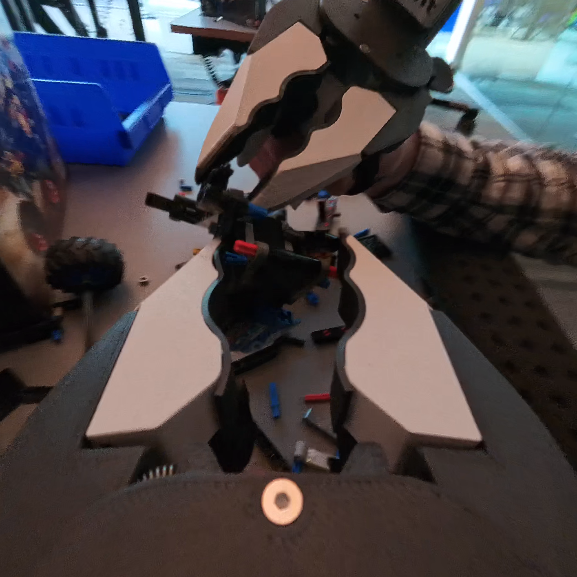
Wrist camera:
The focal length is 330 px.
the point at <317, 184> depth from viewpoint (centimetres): 14.2
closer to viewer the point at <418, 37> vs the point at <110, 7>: point at <418, 37>
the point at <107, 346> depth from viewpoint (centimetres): 8.1
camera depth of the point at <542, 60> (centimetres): 344.6
